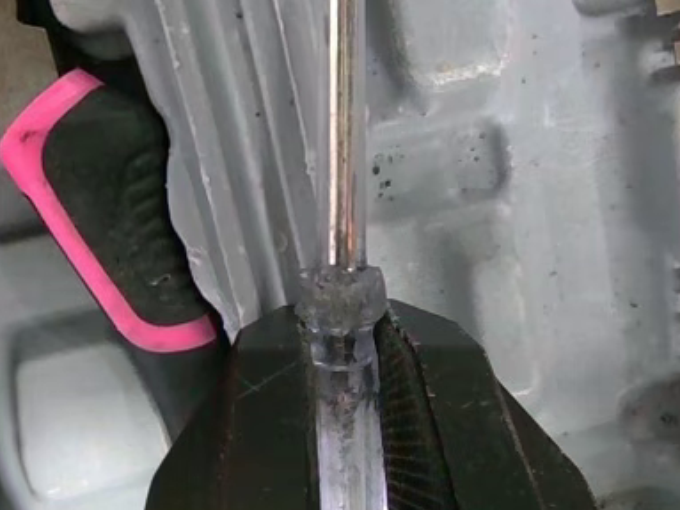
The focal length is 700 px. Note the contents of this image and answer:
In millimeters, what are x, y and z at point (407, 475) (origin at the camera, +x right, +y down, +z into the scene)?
(7, 24, 77)

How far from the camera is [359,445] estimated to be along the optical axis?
9.7 cm

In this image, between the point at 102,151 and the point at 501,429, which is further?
the point at 102,151

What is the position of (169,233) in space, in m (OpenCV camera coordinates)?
(-0.026, -0.003, 0.103)

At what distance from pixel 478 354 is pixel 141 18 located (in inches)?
2.53

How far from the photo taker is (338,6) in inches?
3.75

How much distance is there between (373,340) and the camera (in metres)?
0.094

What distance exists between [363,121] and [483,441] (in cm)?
4.7

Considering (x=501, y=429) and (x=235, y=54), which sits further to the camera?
(x=235, y=54)

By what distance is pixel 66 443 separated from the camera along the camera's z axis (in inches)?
4.48

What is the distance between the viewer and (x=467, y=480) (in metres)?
0.065

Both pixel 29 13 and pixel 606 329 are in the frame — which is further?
pixel 606 329

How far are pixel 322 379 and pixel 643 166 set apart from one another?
0.214 feet

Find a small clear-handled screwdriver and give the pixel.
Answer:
(345, 470)

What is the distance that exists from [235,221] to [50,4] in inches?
1.58

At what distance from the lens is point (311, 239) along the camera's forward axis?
0.348 ft

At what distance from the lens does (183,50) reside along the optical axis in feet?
0.321

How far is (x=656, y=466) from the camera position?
0.437 ft
